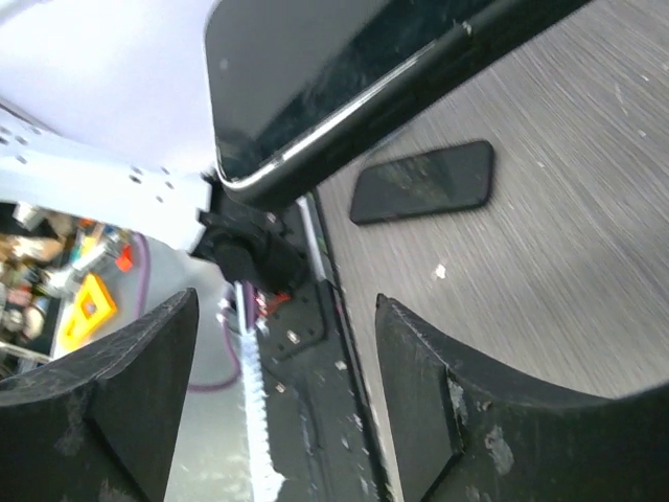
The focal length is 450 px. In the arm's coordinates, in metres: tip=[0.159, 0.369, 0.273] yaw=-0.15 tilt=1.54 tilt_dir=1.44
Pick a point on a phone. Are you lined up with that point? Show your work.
Phone: pixel (433, 182)
Where the gripper would land, going straight down: (511, 454)
Gap right in the picture: about 0.001 m
Gap up in the picture: about 0.251 m
Picture right, in the arm's axes = (cos(yaw), sin(yaw)) = (cos(-0.15), sin(-0.15)) = (0.989, -0.149)
Picture up, in the arm's axes = (-sin(yaw), cos(yaw)) = (0.149, 0.989)
Move = gap right * picture right + gap up * picture up = 0.001 * (0.989, -0.149) + 0.251 * (0.149, 0.989) = (0.038, 0.248) m
Target = tip + move = (0.159, 0.369) + (0.038, 0.248) = (0.197, 0.617) m
Distance to move = sqrt(0.038^2 + 0.248^2) = 0.251 m
Lined up (within 0.02 m)? 0.251 >= 0.02, so no
